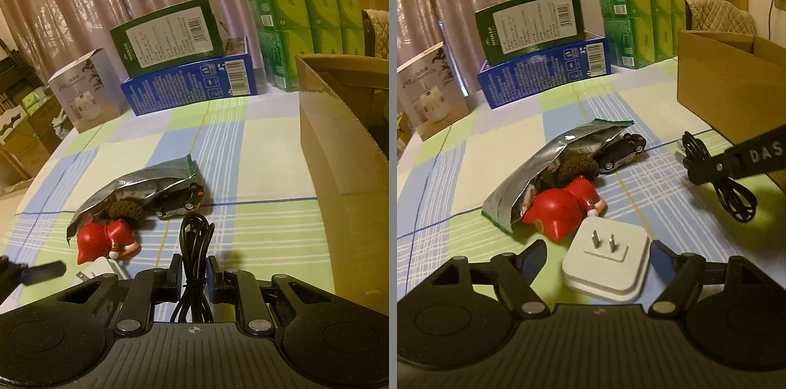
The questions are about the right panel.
front-most of pixel (455, 32), pixel (456, 211) - Pixel (456, 211).
camera-to-pixel (524, 19) distance - 31.2 cm.
Distance (pixel (600, 227), pixel (494, 69)) - 39.2 cm.
which farther pixel (600, 59) vs pixel (600, 227) - Pixel (600, 59).
camera depth of pixel (494, 69) - 36.6 cm.
range pixel (455, 32) to pixel (448, 75) - 102.5 cm.
pixel (456, 211) to pixel (600, 59) dist - 40.2 cm.
